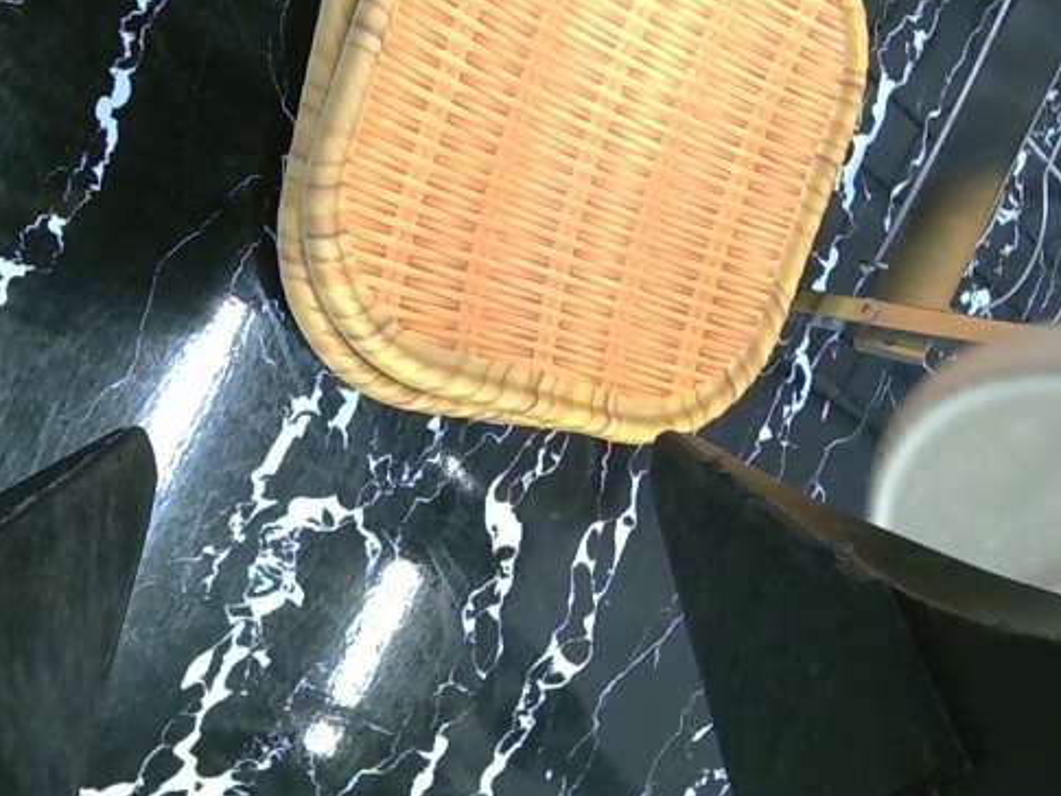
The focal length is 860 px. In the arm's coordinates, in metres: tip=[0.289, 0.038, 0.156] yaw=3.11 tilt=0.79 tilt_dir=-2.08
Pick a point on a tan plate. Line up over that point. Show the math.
Tan plate: at (587, 121)
Spot straight below the gripper: (222, 322)
Error right in the image ≈ 0.123 m
Error up in the image ≈ 0.069 m
Image right, in the arm's axes = (cos(yaw), sin(yaw)) = (cos(3.11), sin(3.11)) = (-1.000, 0.032)
Image up, in the arm's axes = (-sin(yaw), cos(yaw)) = (-0.032, -1.000)
Move = error right × image right + error up × image up = 0.123 × (-1.000, 0.032) + 0.069 × (-0.032, -1.000) = (-0.125, -0.065) m
Target = tip + move = (0.289, 0.038) + (-0.125, -0.065) = (0.164, -0.027) m
Distance to move = √((-0.125)² + (-0.065)²) = 0.141 m
Lined up before the move (within 0.02 m)? 0.141 ≥ 0.02, so no
